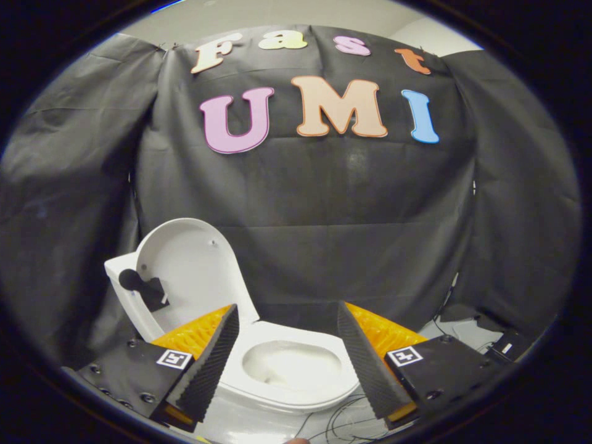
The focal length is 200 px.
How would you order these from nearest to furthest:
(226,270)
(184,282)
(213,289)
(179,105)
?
(184,282) < (213,289) < (226,270) < (179,105)

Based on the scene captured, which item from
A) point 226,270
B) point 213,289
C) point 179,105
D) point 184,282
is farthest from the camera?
point 179,105

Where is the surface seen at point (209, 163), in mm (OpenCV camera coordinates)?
(-328, -260, 698)

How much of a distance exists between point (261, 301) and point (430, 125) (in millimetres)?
1122

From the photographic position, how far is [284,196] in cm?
71.4

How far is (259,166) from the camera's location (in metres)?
0.694

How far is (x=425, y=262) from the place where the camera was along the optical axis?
747mm

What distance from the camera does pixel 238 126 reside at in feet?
2.162

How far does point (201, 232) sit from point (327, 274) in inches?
19.61

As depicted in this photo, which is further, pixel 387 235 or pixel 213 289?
pixel 387 235

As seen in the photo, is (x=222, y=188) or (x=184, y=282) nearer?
(x=184, y=282)

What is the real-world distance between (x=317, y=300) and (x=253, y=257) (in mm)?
332

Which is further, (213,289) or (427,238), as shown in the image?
(427,238)

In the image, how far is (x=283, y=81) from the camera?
585 mm

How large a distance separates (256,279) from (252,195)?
0.375 meters

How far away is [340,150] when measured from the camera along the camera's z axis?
66.5 centimetres

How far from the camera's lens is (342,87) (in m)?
0.581

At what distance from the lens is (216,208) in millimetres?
721

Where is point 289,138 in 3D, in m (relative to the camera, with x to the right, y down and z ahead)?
(-0.022, -0.340, 0.660)

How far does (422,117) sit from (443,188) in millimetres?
364

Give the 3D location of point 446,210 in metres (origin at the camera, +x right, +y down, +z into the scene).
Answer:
(0.683, -0.068, 0.731)

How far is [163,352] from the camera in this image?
60 mm

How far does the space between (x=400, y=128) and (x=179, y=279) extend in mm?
920
